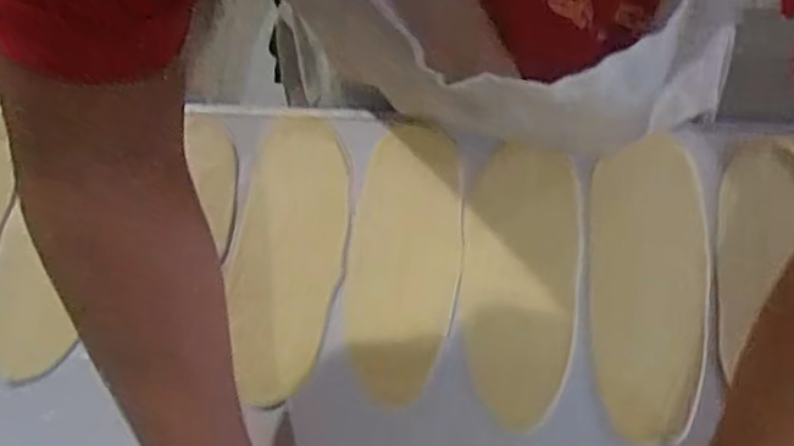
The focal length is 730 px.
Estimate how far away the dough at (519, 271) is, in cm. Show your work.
Endpoints: (530, 147), (512, 429)
Real size ≈ 21.3 cm
Size in pixels = √((530 - 512)² + (429 - 147)²) = 283 px
Distance = focal length × real size / size in pixels = 730 × 21.3 / 283 = 54.9 cm
